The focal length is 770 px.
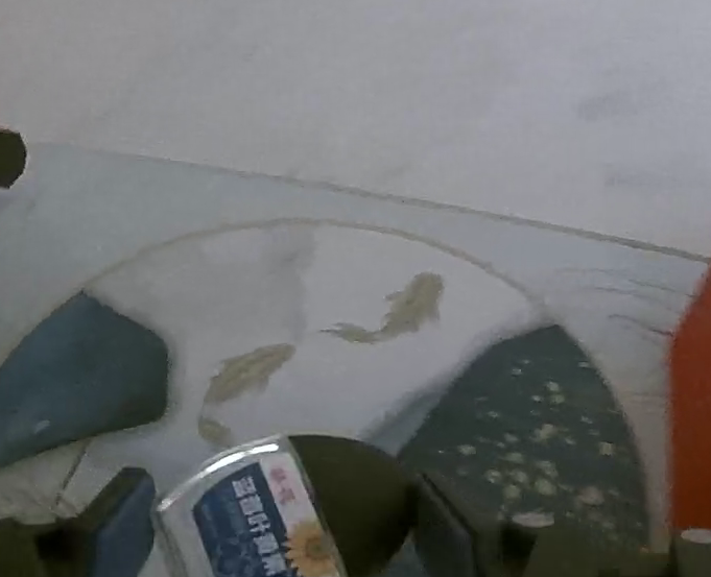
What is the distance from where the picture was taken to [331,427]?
26.4 cm

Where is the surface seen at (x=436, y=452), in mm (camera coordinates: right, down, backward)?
(28, 55, -259)

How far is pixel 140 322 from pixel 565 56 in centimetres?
28.4

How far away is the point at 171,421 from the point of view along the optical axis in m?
0.264

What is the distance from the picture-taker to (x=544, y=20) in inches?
17.69

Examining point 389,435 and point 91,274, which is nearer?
point 389,435

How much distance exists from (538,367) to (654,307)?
0.063 metres

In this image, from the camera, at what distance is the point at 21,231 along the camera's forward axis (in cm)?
32.3

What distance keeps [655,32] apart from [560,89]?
0.109 meters

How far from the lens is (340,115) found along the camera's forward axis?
38.0 cm

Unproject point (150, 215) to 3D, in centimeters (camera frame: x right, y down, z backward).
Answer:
(-8.9, -3.2, -33.2)

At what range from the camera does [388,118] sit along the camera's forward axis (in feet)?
1.243

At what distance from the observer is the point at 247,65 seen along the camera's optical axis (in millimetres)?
409

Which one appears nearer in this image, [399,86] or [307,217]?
[307,217]

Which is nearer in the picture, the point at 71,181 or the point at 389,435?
the point at 389,435

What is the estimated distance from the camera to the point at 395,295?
304 millimetres

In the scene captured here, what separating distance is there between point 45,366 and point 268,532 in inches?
6.95
